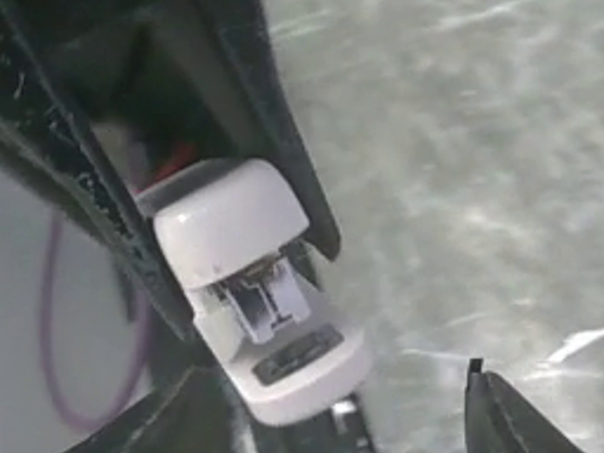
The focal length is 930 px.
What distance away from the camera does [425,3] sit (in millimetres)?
520

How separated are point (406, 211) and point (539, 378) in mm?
117

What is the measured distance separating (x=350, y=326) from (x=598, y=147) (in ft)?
0.905

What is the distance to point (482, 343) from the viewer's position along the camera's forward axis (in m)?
0.437

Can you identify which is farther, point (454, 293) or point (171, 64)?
point (454, 293)

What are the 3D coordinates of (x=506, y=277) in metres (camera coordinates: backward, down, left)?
(-0.441, 0.025, -0.098)

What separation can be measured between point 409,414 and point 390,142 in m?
0.148

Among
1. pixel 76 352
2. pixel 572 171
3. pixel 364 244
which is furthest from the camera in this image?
pixel 76 352

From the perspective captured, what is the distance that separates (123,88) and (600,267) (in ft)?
0.950

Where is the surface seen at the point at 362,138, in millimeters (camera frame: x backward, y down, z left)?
(-517, -48, -34)

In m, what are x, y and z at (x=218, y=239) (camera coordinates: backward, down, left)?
(-0.182, 0.003, 0.016)

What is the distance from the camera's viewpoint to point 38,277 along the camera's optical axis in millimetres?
626

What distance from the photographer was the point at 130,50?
0.183m

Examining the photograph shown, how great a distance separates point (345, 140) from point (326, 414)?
0.502 ft

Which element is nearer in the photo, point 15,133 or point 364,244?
point 15,133

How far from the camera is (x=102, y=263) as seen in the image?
23.48 inches

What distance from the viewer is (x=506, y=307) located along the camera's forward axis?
436 millimetres

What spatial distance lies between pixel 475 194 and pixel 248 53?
11.68 inches

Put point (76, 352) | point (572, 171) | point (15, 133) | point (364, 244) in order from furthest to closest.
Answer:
point (76, 352)
point (364, 244)
point (572, 171)
point (15, 133)

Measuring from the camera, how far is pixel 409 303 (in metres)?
0.467

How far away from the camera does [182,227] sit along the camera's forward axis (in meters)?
0.183

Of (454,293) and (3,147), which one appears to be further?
(454,293)

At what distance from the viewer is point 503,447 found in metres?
0.106
